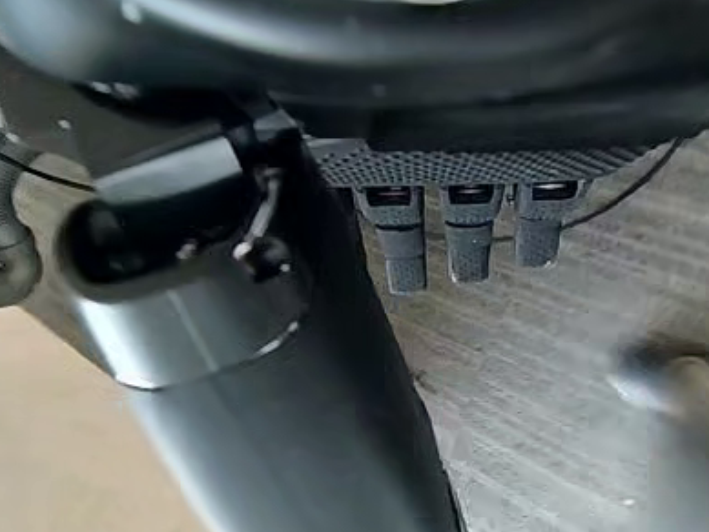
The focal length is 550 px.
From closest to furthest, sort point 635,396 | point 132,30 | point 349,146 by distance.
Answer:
1. point 132,30
2. point 349,146
3. point 635,396

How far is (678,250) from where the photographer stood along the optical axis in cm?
51.1

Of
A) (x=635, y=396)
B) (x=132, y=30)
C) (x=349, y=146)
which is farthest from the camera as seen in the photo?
(x=635, y=396)

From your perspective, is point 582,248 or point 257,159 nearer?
point 257,159

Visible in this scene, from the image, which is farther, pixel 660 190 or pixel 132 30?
pixel 660 190

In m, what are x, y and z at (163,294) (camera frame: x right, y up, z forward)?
(-0.020, -0.003, 0.062)

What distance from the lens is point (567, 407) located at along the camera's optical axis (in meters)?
0.57

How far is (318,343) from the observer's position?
2.79 inches

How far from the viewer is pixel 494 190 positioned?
147 mm

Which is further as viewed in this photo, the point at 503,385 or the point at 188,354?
the point at 503,385

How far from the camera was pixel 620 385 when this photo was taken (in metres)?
0.54

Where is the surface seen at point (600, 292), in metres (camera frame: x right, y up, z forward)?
(0.257, -0.027, 0.555)

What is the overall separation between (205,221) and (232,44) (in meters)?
0.02

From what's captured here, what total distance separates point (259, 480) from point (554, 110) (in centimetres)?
5.9

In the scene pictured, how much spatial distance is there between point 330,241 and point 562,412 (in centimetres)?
57.9

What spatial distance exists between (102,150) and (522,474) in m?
0.63

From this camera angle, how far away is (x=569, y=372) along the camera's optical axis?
57.3cm

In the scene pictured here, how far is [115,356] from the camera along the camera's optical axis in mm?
67

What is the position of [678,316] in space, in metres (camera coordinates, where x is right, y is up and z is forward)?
(0.317, -0.048, 0.509)

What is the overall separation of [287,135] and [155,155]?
0.01m

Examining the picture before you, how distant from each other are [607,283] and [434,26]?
562 millimetres

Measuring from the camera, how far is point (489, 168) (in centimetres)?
9.0

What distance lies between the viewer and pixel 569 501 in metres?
0.57
